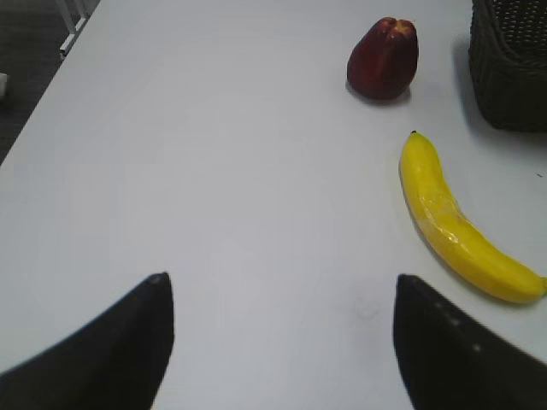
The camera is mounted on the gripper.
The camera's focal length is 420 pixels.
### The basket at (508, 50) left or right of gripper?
right

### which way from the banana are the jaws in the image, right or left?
left

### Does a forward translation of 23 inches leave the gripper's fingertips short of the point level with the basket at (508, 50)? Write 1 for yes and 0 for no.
0

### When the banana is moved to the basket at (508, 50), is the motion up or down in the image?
up

